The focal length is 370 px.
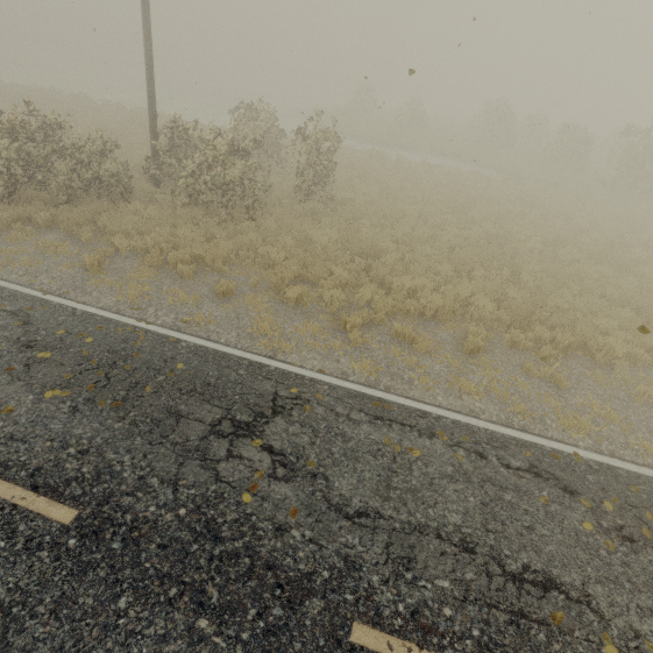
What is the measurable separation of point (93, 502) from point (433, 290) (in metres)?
9.33

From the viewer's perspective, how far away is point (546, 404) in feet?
24.1

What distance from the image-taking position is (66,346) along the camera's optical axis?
6.76m

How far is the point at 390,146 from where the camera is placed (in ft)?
88.4

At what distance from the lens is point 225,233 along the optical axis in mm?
11360

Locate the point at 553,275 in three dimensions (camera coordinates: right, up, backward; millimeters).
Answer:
(7090, 1587, -11848)

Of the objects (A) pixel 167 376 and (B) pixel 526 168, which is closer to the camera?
(A) pixel 167 376

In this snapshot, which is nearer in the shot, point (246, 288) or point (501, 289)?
point (246, 288)

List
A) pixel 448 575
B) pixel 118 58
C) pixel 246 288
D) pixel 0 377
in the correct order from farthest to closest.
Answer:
1. pixel 118 58
2. pixel 246 288
3. pixel 0 377
4. pixel 448 575

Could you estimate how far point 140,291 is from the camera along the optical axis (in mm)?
8479

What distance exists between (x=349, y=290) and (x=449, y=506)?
6.22 meters

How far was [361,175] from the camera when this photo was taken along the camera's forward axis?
758 inches

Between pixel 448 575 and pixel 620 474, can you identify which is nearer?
pixel 448 575

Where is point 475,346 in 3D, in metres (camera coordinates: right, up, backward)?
(3.30, -0.45, -8.32)

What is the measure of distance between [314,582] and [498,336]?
7.04 metres

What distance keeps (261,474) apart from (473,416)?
3944 millimetres

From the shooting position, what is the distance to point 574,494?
5.55m

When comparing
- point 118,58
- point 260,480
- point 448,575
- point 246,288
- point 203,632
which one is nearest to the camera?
point 203,632

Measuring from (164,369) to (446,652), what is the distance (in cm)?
565

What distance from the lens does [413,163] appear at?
2205cm

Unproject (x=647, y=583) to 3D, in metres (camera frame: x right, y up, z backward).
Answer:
(3.99, -3.20, -4.60)

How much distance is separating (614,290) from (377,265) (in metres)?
6.94

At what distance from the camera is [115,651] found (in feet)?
11.4
